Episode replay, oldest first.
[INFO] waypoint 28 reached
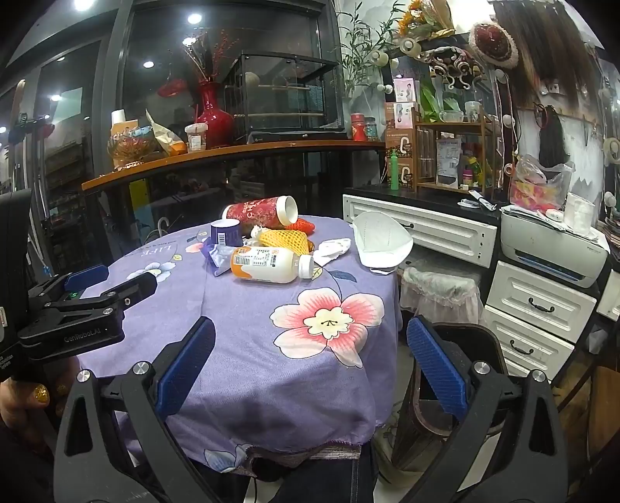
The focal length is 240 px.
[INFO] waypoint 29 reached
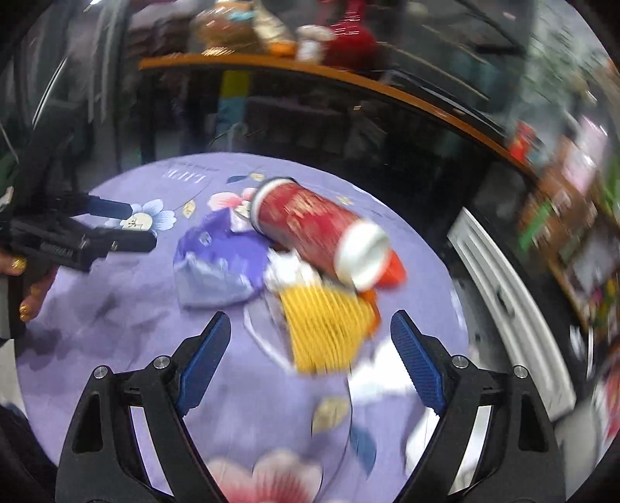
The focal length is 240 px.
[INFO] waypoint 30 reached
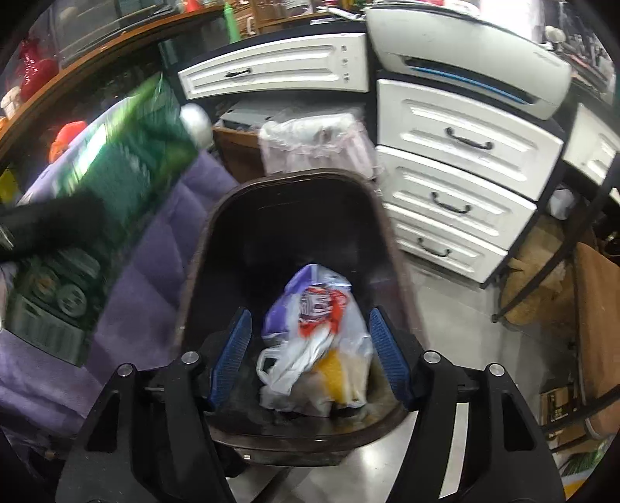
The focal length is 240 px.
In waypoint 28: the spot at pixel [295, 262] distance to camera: 394 mm
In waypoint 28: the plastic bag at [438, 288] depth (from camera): 782 mm
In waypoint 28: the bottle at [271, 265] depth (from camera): 388 mm
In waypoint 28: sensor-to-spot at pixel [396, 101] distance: 1018 mm
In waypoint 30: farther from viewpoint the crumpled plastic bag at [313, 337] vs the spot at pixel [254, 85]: the spot at pixel [254, 85]
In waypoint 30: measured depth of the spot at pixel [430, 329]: 629 mm
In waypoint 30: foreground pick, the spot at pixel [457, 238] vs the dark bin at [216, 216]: the dark bin at [216, 216]
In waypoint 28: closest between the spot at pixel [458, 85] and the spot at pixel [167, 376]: the spot at pixel [167, 376]
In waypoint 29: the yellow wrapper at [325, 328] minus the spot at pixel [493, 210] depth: -761 mm
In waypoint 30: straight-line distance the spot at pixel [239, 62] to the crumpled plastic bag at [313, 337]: 717 mm
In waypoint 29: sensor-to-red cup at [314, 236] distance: 231 mm
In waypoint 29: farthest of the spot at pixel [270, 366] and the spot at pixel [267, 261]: the spot at pixel [267, 261]
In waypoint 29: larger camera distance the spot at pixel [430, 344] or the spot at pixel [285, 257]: the spot at pixel [285, 257]
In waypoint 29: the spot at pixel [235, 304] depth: 256 mm
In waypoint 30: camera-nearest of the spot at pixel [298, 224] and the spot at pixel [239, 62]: the spot at pixel [298, 224]
